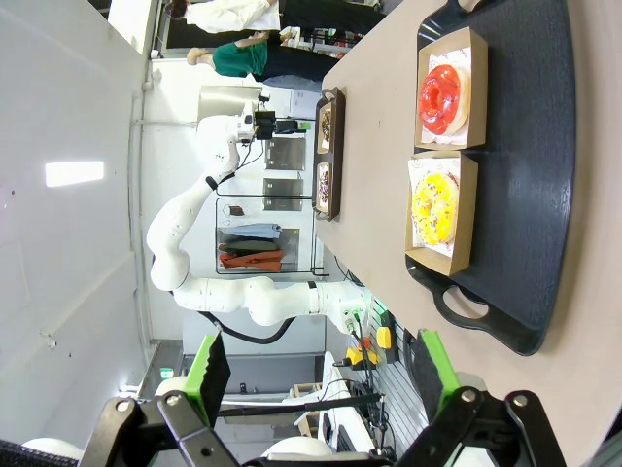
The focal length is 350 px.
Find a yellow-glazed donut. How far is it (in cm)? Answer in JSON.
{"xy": [434, 195], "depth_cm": 41.8}
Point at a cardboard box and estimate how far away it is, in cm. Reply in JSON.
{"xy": [465, 38], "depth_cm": 33.6}
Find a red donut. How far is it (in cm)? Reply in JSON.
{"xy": [443, 89], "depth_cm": 37.9}
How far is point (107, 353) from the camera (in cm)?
292.2
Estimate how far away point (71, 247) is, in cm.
233.1
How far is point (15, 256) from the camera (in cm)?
156.0
